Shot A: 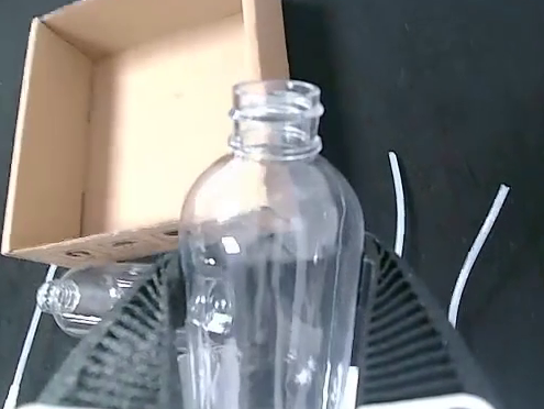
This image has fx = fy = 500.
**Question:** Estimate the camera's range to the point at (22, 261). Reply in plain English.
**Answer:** It's about 345 millimeters away.

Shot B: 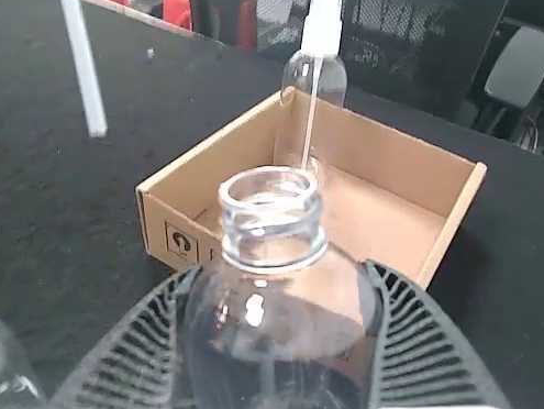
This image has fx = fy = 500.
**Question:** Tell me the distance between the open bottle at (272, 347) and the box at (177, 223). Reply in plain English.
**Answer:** About 180 millimeters apart.

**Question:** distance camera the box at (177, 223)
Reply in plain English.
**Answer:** Approximately 270 millimeters.

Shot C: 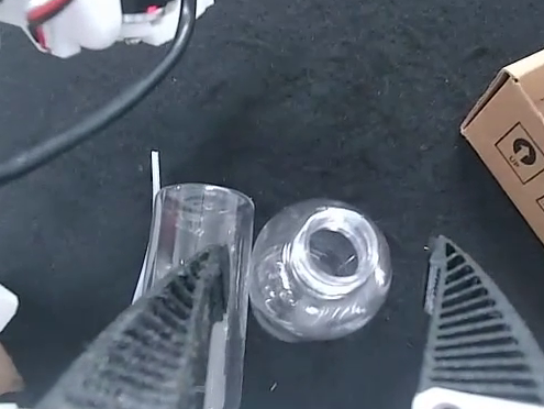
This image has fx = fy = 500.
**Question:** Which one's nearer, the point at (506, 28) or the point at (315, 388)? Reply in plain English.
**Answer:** The point at (315, 388) sits closer.

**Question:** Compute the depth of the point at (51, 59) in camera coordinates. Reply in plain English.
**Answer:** 261 millimeters or so.

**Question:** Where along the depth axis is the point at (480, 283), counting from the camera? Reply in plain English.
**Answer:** The depth is 110 millimeters.

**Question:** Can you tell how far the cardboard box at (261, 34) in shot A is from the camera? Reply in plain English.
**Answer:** I'd say 255 millimeters.

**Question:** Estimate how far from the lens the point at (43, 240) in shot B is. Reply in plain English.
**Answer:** I'd estimate 314 millimeters.

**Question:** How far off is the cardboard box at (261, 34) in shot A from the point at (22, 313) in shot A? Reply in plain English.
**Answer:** My estimate is 234 millimeters.

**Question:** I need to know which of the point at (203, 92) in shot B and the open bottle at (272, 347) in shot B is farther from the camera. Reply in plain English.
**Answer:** The point at (203, 92) in shot B is the farther one.

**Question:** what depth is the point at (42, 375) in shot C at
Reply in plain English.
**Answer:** Looks like 210 millimeters.

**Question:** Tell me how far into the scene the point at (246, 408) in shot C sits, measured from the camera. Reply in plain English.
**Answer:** Its depth is about 207 millimeters.

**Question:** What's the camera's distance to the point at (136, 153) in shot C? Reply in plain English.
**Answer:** The point at (136, 153) in shot C sits about 245 millimeters away.

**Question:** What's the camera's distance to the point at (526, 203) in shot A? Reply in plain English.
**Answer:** Estimated at 223 millimeters.

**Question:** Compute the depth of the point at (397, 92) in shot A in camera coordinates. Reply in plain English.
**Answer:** About 267 millimeters from the camera.

